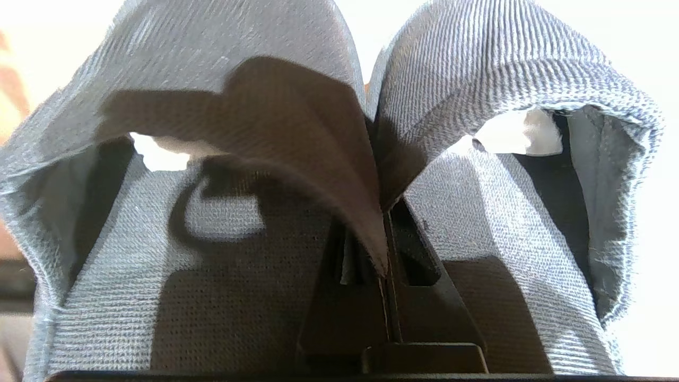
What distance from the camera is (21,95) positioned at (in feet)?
1.452

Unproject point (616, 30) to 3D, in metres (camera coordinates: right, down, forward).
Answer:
(0.325, -0.192, 0.404)

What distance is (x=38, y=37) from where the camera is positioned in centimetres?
41.8

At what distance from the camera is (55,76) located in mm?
434

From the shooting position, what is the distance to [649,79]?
16.63 inches

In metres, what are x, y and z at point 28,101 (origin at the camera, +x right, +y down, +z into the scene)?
(-0.410, -0.119, 0.444)

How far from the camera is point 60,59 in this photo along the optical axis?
42.7 cm

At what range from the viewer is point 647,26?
1.317ft

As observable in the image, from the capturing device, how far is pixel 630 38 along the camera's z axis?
1.334 ft

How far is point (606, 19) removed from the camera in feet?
1.311

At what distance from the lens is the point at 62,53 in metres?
0.424
